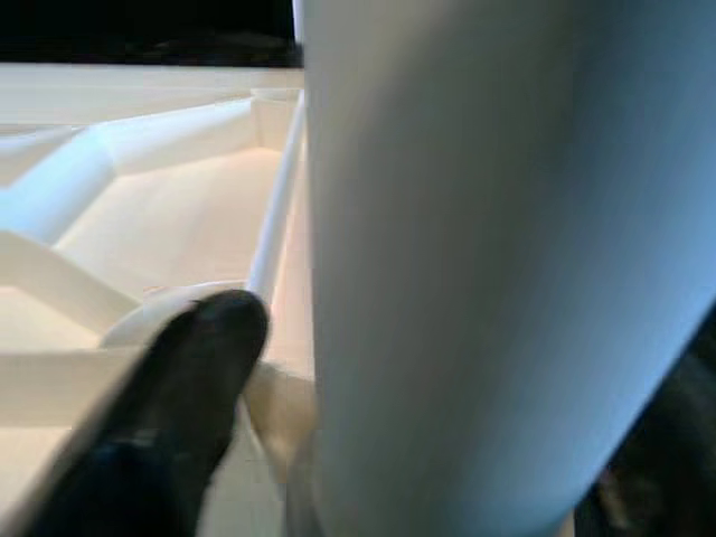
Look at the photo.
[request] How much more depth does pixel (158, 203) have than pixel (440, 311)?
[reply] 19.7 centimeters
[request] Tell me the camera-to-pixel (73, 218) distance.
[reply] 22.5 centimeters
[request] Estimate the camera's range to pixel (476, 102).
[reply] 3.9 centimeters
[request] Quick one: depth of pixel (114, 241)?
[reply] 21.2 centimeters
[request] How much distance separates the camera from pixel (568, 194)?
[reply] 4.0 centimeters
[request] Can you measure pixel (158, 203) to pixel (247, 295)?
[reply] 17.8 centimeters
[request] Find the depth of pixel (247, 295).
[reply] 9.3 centimeters
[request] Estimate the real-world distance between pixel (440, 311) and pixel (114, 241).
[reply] 20.6 centimeters
